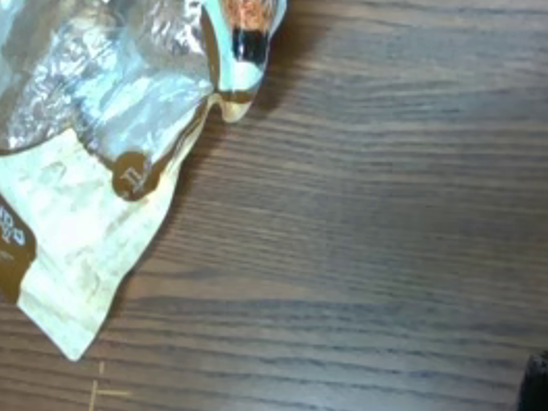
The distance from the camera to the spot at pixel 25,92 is 0.286 metres.
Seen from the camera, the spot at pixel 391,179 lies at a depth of 0.280 metres.
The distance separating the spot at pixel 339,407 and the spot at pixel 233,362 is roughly 0.049 metres.
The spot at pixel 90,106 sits 0.282 metres from the camera.
